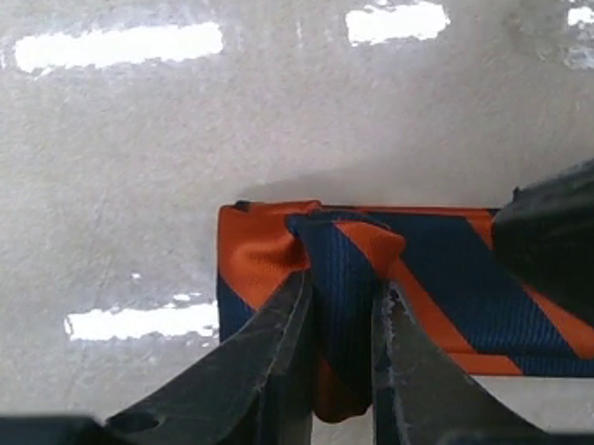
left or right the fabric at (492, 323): right
